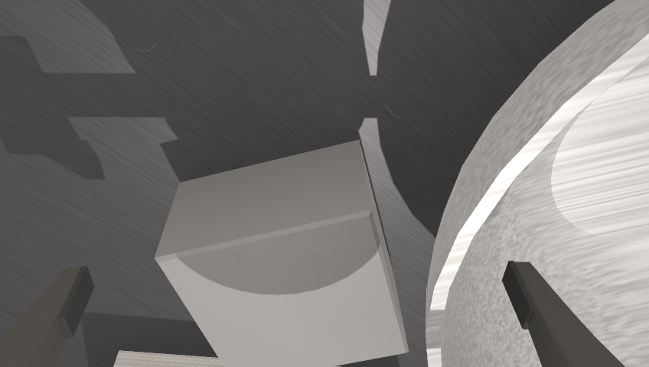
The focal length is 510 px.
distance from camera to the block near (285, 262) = 5.0 inches.
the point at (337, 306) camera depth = 5.4 inches.
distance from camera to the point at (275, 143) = 5.7 inches.
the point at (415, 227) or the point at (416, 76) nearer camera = The point at (416, 76).
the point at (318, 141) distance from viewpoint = 5.7 inches.
